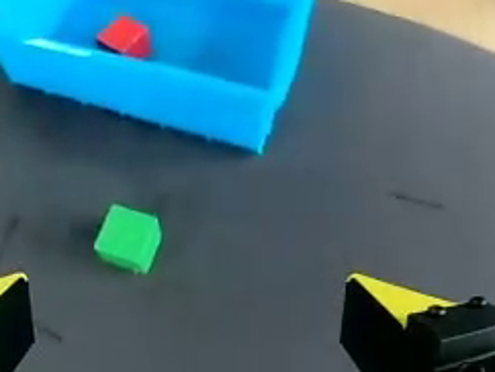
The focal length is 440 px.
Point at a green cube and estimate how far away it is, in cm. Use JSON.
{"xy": [127, 240], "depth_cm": 24.4}
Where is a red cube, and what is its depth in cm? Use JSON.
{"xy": [127, 35], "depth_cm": 32.2}
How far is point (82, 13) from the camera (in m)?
0.381
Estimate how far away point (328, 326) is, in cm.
23.9
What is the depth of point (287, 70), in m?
0.254
